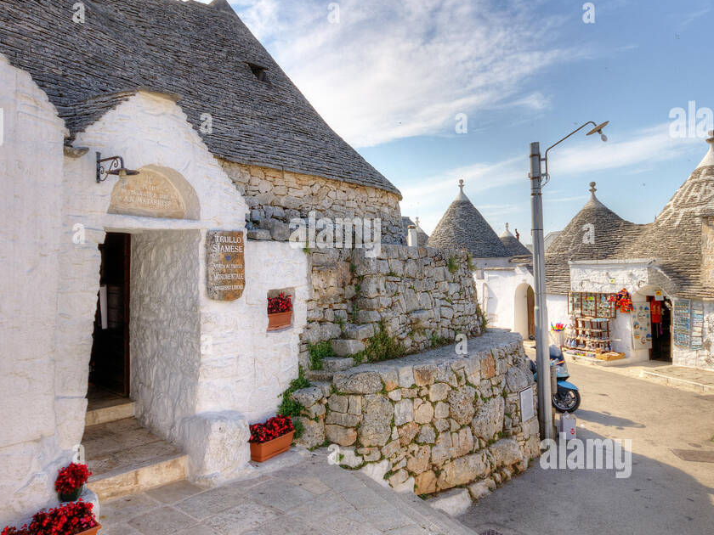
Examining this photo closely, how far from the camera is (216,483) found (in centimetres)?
485

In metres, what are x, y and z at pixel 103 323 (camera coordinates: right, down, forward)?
(-3.78, 0.84, 6.96)

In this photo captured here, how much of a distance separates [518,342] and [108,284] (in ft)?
24.0

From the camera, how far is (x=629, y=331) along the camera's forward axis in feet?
54.0

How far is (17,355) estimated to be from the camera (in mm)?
3426

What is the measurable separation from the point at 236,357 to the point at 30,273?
2439mm

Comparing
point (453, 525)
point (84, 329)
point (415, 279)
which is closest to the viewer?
point (84, 329)

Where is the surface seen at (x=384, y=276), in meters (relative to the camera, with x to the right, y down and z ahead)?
(0.42, 0.14, 7.64)

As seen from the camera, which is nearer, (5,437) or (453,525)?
(5,437)

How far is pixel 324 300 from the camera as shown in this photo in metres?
6.95

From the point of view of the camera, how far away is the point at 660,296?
53.8ft

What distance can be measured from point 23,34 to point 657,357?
760 inches

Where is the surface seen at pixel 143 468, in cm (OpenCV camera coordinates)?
(-214, 200, 467)

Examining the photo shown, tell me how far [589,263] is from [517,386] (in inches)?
419

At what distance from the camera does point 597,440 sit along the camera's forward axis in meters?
9.64

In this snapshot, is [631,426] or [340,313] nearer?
[340,313]

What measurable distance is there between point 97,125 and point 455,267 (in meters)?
6.77

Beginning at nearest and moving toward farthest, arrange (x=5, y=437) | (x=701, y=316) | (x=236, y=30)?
(x=5, y=437) → (x=236, y=30) → (x=701, y=316)

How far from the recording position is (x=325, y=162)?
28.8 feet

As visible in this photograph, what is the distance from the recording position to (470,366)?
25.1 feet

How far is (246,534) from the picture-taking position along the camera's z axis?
3976 mm

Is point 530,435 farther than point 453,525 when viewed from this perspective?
Yes

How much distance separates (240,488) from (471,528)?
3.44m
